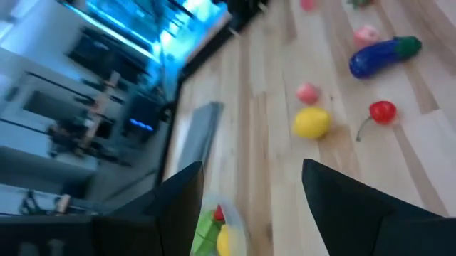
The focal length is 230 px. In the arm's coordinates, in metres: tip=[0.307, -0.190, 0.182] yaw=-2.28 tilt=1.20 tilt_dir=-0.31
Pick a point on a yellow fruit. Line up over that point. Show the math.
Yellow fruit: at (312, 119)
Spot straight below the gripper: (393, 244)
Gap right in the picture ≈ -0.023 m
Gap up in the picture ≈ 0.146 m
Picture right, in the arm's axes = (cos(yaw), sin(yaw)) = (cos(-2.28), sin(-2.28)) = (-0.651, -0.759)
Picture up, in the arm's axes = (-sin(yaw), cos(yaw)) = (0.759, -0.651)
Move = gap right × picture right + gap up × picture up = -0.023 × (-0.651, -0.759) + 0.146 × (0.759, -0.651) = (0.126, -0.078) m
Target = tip + move = (0.307, -0.190) + (0.126, -0.078) = (0.433, -0.268) m
Distance to move = √(0.126² + (-0.078)²) = 0.148 m
Lined up to begin with (within 0.02 m)? 0.148 ≥ 0.02, so no
